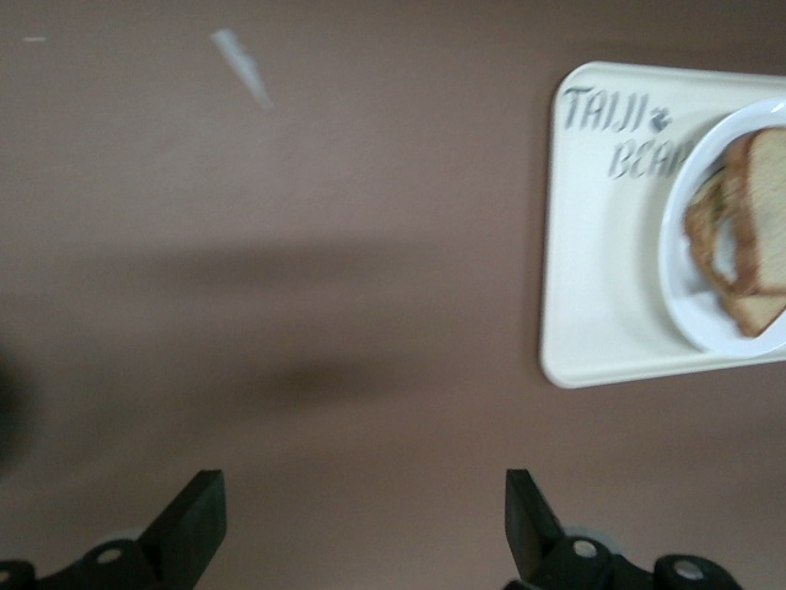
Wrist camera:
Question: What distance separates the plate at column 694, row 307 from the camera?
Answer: About 0.444 m

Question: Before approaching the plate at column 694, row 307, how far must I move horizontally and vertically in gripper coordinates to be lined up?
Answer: 0.290 m right / 0.031 m up

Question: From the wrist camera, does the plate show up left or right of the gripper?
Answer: Right

